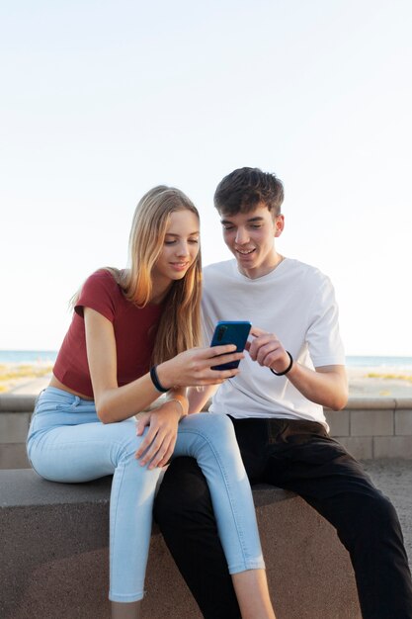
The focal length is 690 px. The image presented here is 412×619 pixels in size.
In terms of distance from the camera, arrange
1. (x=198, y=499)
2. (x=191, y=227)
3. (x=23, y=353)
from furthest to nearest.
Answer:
(x=23, y=353) > (x=191, y=227) > (x=198, y=499)

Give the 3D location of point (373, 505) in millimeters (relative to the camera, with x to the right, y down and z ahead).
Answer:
(569, 664, 2348)

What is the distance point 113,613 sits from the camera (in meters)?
2.18

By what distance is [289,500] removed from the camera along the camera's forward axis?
272 centimetres

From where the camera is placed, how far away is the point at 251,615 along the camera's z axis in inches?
85.0

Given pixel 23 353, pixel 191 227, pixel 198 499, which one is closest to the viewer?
pixel 198 499

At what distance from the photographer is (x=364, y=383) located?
4912 cm

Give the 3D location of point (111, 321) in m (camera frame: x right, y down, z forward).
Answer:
(-0.36, 0.05, 2.60)

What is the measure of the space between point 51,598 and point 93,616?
0.17m

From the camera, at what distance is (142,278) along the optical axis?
263 centimetres

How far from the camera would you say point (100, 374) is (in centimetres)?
247

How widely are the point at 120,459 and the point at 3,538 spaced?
1.77 feet

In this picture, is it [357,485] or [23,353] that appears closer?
[357,485]

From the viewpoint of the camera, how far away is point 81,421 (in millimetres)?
2703

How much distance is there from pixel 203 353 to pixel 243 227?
92cm

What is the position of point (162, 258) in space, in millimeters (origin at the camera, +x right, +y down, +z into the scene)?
(-168, -197, 2684)

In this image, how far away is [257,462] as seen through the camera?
2719 mm

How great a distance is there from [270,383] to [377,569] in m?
0.94

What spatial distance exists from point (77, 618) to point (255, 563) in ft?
2.42

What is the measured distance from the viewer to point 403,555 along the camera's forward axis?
7.38 feet

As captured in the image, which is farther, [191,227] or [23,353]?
[23,353]

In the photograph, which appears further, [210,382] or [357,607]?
[357,607]

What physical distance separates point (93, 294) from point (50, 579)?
103 centimetres
